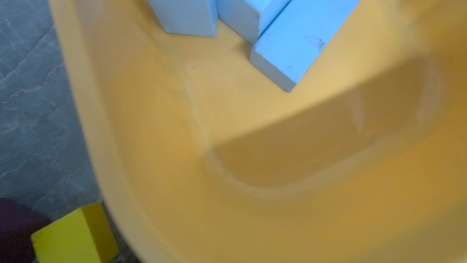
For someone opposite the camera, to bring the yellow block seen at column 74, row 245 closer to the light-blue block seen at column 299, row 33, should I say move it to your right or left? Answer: Left
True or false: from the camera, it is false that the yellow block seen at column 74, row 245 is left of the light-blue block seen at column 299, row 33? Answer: False
